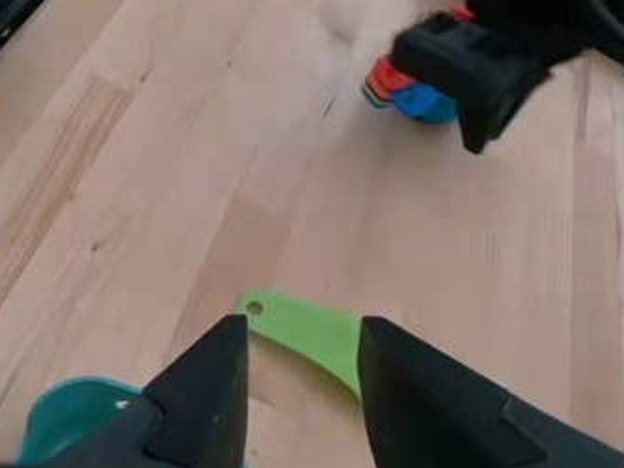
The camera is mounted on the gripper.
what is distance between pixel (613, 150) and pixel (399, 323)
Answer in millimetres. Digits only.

360

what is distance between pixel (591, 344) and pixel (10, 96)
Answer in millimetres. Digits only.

477

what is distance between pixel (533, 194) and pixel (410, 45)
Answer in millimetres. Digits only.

311

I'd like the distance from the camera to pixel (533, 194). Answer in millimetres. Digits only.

568

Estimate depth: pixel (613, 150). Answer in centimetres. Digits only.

65.5

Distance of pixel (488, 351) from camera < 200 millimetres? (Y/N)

N

